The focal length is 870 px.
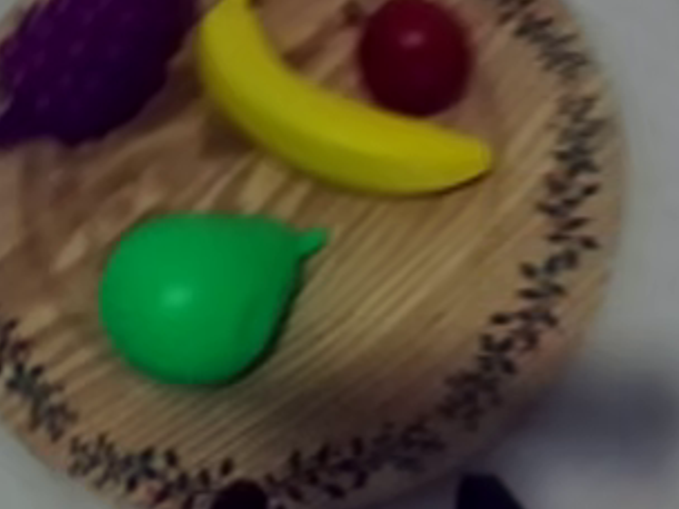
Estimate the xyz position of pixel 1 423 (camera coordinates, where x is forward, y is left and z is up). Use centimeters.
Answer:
(34.3, 14.4, -6.9)

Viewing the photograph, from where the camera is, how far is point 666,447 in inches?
12.24

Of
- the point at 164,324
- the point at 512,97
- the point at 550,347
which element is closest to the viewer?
the point at 164,324

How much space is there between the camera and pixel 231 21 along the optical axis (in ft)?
1.157

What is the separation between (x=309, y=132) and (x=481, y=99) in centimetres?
7.9

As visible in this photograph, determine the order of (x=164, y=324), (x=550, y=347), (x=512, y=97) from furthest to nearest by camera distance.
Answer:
(x=512, y=97)
(x=550, y=347)
(x=164, y=324)

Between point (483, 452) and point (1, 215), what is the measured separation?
0.229m

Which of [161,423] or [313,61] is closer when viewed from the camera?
[161,423]

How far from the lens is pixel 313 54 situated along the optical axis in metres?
0.373

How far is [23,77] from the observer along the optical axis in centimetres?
33.8

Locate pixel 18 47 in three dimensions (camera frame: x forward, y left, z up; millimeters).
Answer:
(338, 134, 87)

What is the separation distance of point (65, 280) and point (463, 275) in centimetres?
16.4

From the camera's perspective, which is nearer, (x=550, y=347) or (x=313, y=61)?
(x=550, y=347)

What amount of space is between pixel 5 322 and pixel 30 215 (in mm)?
49

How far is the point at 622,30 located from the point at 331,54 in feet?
0.425

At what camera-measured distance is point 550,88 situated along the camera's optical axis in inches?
13.76

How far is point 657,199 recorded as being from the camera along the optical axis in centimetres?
34.0

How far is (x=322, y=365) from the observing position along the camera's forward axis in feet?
1.083

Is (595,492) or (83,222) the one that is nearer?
(595,492)

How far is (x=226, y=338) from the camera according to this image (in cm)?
29.4

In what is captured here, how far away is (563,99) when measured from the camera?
0.347m

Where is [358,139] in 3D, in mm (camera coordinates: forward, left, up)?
(323, -7, 43)
